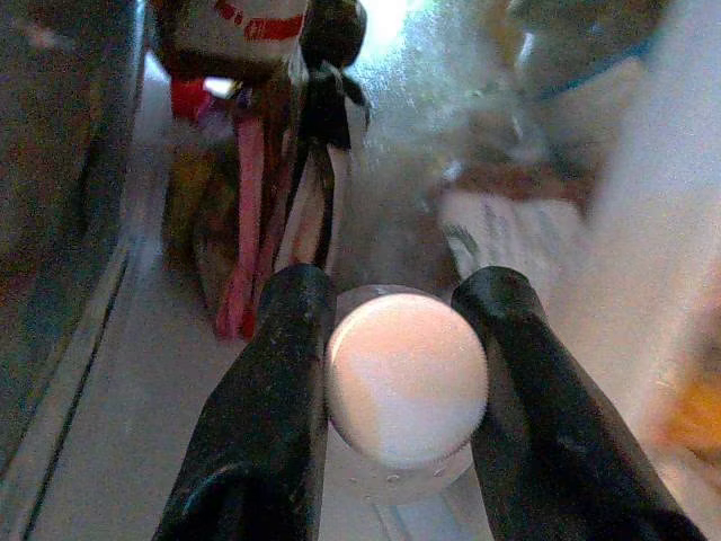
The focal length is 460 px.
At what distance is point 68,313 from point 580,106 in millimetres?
303

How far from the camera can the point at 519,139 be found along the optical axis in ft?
0.752

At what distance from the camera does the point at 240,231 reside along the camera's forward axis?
29.1 cm

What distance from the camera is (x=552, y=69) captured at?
0.214m

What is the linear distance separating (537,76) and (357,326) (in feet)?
0.641

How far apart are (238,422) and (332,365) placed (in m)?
0.021

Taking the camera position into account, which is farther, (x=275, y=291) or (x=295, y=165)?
(x=295, y=165)

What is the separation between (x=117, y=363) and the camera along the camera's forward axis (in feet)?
0.894

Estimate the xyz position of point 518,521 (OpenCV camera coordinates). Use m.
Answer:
(0.023, 0.037, 0.067)

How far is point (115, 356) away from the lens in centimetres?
27.6

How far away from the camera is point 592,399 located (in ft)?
0.206

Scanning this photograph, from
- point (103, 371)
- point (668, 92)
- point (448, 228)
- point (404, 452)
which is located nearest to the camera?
point (404, 452)

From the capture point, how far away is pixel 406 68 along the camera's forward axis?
291 mm

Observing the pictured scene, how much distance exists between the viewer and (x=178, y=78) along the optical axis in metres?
0.292

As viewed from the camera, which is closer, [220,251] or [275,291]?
[275,291]

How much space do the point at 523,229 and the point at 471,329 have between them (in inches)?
5.20

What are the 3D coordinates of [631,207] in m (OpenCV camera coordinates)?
(0.061, -0.014, 0.104)
